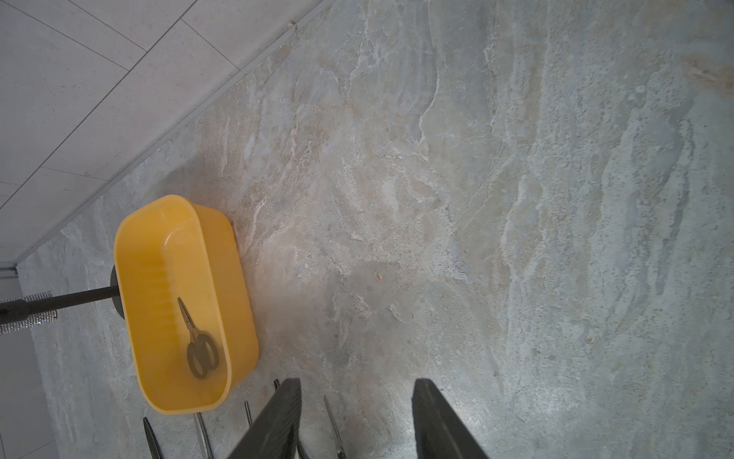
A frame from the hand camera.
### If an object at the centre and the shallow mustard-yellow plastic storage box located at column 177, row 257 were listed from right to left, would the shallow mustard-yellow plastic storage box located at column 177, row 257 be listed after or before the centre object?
after

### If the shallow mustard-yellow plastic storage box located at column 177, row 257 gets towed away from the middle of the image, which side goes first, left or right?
left

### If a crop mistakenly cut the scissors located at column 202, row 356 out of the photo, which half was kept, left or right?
right

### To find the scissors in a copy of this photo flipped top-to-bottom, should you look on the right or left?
left

